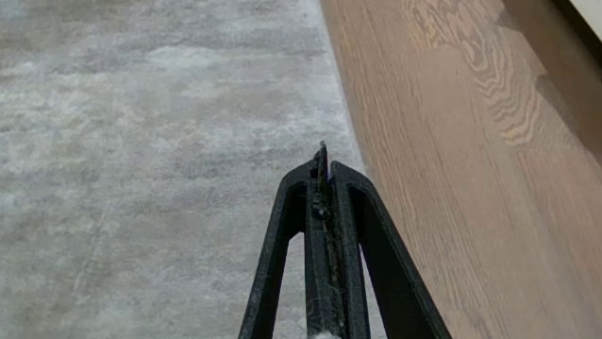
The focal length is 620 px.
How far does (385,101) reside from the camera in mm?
1181

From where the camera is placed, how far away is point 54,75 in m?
1.200

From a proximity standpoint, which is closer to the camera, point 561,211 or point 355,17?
point 561,211

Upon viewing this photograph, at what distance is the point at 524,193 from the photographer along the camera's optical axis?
1.026 metres

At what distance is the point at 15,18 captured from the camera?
1.335 m

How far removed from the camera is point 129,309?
2.764 ft

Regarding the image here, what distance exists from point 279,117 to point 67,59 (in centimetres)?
46.8

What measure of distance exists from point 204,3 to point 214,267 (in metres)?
0.721

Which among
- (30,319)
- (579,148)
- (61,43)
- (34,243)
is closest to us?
(30,319)

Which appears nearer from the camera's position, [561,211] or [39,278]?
[39,278]

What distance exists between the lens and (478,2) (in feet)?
4.698

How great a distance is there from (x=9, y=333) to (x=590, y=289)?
2.731ft

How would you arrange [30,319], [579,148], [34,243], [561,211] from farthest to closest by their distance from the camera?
[579,148] > [561,211] > [34,243] > [30,319]

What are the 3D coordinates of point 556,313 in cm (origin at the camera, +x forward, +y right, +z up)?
(86.8, 36.2, -20.6)

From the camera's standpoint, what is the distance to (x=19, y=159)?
103.7 centimetres

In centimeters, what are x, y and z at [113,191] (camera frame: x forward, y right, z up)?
(99.4, -31.1, -3.8)

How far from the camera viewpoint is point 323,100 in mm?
1170

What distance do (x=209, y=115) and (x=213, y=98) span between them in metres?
0.049

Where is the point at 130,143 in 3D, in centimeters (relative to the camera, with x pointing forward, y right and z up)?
(107.2, -30.4, 4.4)

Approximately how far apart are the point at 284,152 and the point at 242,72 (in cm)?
24.1

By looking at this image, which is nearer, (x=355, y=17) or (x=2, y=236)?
(x=2, y=236)

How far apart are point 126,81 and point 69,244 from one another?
1.303ft

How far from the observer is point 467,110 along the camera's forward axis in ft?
3.840
